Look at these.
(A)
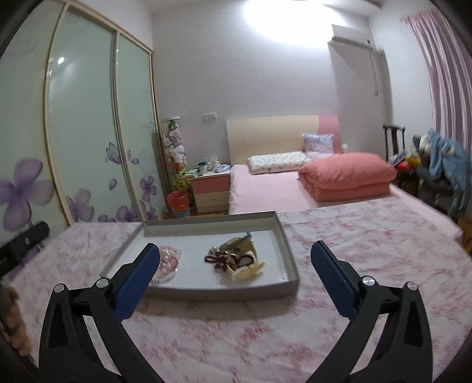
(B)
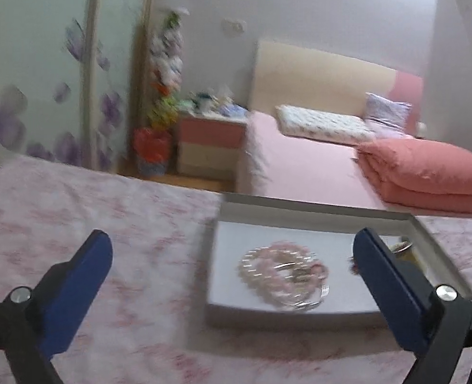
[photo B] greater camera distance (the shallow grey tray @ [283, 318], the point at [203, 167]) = the point at [203, 167]
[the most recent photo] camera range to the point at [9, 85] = 0.76 meters
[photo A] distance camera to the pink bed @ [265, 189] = 1.47 meters
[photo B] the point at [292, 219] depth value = 0.43 meters
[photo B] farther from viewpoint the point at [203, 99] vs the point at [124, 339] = the point at [203, 99]
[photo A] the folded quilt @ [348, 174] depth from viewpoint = 1.03 meters
